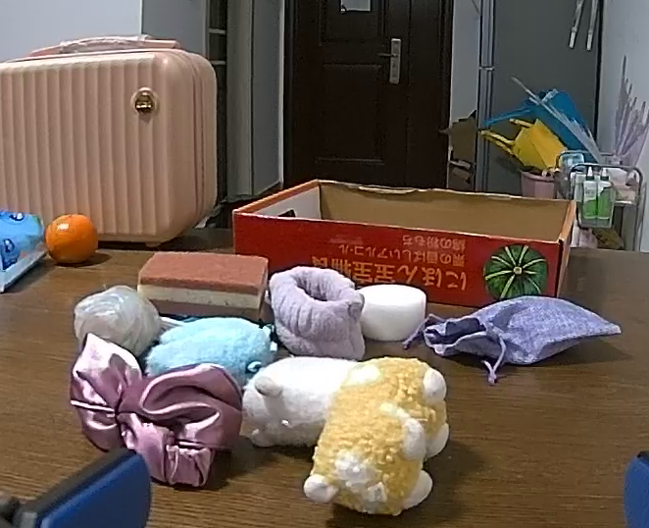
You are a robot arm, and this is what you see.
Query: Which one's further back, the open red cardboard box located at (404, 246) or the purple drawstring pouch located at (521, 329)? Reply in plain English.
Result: The open red cardboard box is further away.
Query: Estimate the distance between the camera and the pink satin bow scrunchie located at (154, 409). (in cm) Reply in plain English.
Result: 38.6 centimetres or so.
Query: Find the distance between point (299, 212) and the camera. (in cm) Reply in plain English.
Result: I'd estimate 88.0 centimetres.
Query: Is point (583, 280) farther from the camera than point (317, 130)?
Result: nope
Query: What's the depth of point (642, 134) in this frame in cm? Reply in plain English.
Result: Point (642, 134) sits about 222.2 centimetres away.
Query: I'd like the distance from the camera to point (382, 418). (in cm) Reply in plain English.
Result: It's about 35.0 centimetres away.
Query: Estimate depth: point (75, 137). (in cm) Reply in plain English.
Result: The depth is 84.1 centimetres.
